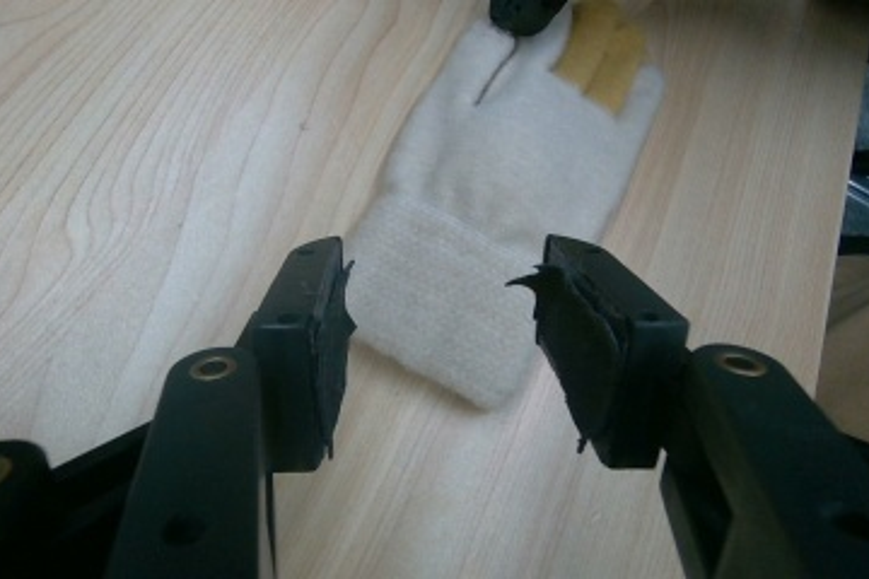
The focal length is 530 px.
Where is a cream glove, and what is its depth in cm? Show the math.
Position in the image: (512, 160)
Edges: (396, 141), (589, 240)
Span in the image = √((589 - 396)² + (240 - 141)²) = 217 px
True span ≈ 8.3 cm
Distance = focal length × true span / span in the image = 530 × 8.3 / 217 = 20.3 cm
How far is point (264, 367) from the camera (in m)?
0.079
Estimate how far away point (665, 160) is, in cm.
23.7
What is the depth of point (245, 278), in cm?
18.6
